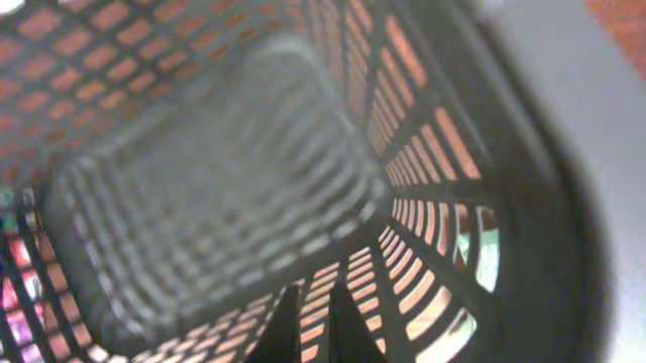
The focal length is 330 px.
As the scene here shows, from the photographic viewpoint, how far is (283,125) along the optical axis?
0.358 m

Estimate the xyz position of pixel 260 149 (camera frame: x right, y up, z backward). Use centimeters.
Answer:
(-6.5, 3.4, -36.1)

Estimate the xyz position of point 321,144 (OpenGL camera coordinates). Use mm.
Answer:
(2, 38, -350)

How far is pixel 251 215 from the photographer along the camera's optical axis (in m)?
0.362

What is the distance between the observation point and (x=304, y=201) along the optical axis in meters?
0.352

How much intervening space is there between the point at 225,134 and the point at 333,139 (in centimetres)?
12.1

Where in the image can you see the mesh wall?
(424, 202)

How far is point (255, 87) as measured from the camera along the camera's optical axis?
1.184ft

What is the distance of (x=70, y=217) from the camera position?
15.29 inches

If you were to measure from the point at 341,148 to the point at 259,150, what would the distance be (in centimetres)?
9.0

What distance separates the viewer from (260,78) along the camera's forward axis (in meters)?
0.360

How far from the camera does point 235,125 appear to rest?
1.195ft

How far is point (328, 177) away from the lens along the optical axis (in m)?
0.348
